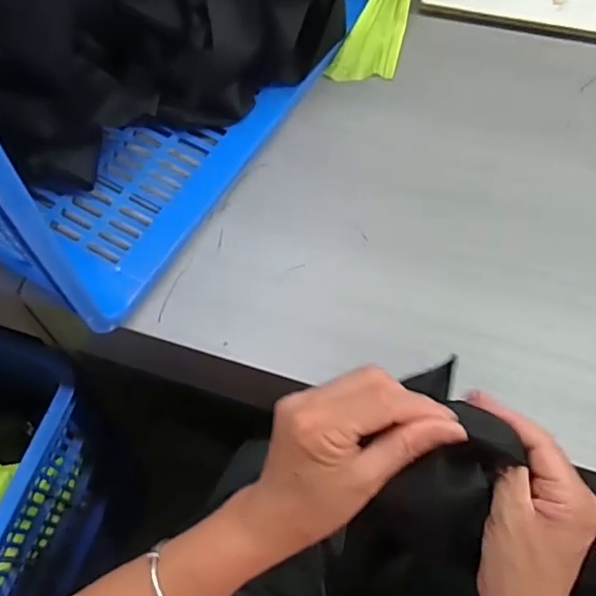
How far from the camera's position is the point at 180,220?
0.55m

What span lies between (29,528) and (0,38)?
0.52 meters

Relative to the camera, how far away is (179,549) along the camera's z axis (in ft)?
1.15

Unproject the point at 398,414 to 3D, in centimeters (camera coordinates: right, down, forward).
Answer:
(5.3, 6.4, 31.4)

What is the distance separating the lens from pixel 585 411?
52.2cm

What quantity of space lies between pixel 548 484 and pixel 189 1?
502 millimetres

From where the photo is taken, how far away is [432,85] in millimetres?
666

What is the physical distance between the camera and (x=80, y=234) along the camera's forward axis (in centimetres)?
53.5

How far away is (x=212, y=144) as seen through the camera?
1.913 ft

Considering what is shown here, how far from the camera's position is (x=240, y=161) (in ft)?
1.89

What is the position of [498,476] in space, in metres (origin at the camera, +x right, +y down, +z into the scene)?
(0.123, 0.112, 0.362)

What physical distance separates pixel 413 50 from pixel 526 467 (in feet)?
1.61

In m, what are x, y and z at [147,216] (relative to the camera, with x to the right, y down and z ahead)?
(-0.143, -0.075, 0.547)

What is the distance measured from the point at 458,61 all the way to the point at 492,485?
488 millimetres

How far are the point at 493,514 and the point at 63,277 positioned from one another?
0.33 metres

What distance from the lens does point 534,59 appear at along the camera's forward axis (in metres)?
0.67

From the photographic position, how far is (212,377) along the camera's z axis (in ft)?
2.22

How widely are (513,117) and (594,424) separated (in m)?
0.34
